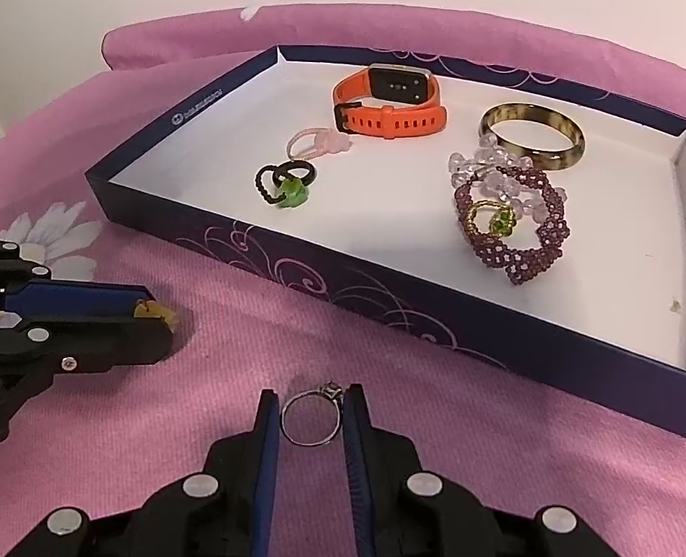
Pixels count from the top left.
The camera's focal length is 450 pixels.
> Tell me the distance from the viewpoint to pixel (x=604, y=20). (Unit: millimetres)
244 mm
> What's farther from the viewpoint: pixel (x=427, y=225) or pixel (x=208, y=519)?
pixel (x=427, y=225)
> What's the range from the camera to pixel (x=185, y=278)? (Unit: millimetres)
186 mm
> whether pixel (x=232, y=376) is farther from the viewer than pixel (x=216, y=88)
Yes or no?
no
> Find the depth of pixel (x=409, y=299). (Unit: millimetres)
139 mm
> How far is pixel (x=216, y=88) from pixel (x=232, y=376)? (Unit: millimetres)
209 mm
